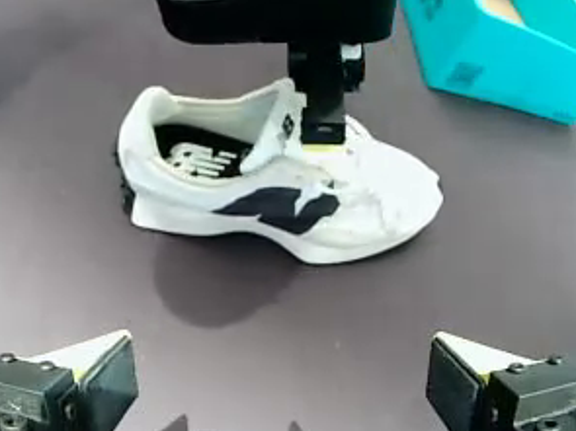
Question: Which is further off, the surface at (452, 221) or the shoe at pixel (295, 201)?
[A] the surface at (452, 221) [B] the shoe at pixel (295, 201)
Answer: A

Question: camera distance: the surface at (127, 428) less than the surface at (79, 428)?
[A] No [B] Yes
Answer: A

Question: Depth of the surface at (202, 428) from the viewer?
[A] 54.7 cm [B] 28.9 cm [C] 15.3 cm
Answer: B

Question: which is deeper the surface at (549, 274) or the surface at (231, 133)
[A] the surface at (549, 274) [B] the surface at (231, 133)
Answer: A

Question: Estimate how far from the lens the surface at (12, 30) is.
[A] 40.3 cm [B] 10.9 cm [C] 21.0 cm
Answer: A

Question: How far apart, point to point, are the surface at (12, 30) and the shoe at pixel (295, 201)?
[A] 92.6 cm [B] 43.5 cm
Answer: B

